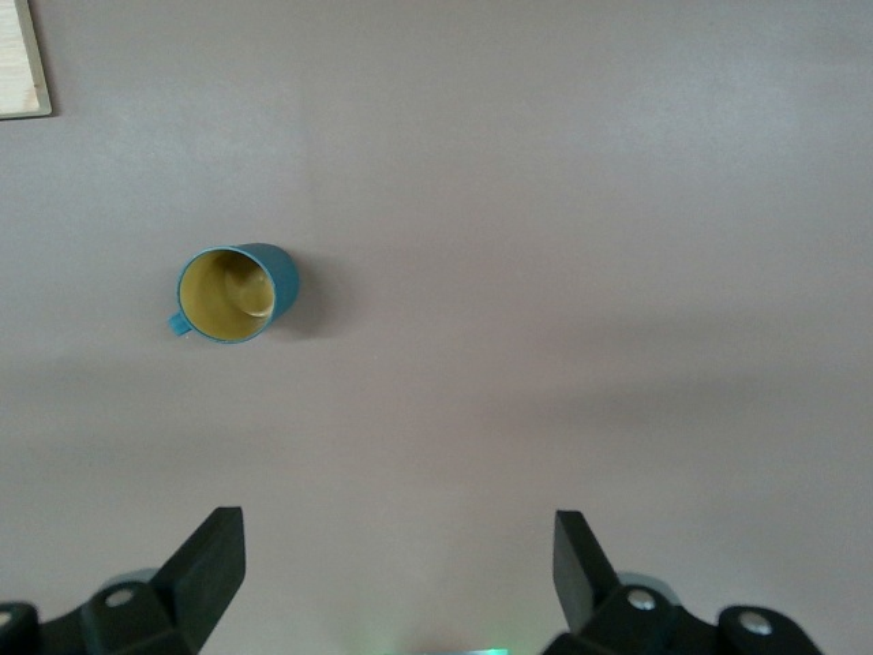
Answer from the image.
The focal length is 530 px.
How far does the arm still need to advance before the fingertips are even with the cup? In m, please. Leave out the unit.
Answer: 0.371
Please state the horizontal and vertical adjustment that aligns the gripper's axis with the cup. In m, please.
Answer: 0.189 left, 0.057 up
